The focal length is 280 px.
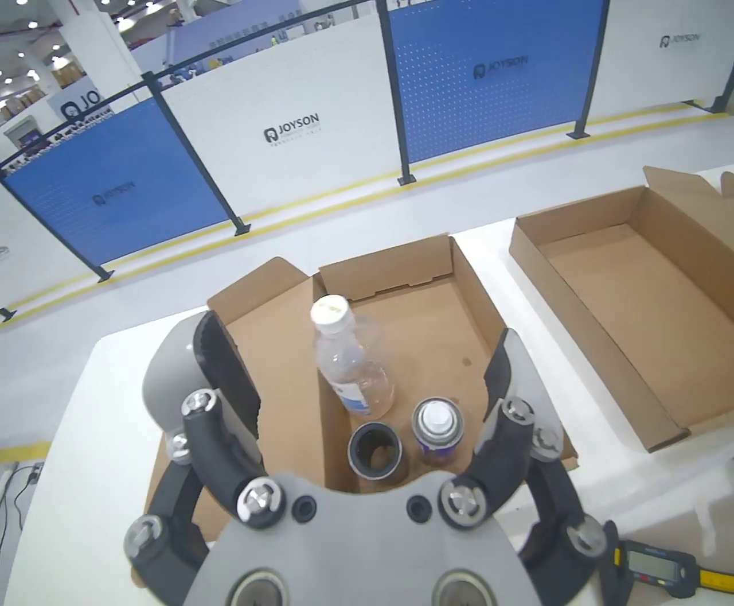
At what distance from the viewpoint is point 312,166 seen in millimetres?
2112

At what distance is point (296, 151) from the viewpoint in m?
2.01

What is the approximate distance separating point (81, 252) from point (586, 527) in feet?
11.43

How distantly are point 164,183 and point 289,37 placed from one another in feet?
4.41

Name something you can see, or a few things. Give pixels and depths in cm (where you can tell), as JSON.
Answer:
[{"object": "clear bottle", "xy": [353, 368]}, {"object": "black hollow cylinder", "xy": [374, 453], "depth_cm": 30.1}, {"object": "purple spray can", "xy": [438, 431], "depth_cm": 21.7}]

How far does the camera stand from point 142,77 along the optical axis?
156.0cm

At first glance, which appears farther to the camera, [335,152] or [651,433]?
[335,152]

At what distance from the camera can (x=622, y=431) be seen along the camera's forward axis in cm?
26.6

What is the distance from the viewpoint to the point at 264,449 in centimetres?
29.6

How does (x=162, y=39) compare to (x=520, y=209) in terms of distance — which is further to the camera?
(x=162, y=39)

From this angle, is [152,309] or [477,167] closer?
[152,309]

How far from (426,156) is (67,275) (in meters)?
3.52

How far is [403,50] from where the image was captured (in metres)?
1.64

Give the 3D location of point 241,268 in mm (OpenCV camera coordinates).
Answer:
(-882, -334, 2006)

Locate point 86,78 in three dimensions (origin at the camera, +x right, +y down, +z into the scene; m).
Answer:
(-2.255, -1.935, 1.977)

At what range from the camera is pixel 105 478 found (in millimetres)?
363

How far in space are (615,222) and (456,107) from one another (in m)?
2.05

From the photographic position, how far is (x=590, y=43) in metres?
1.64
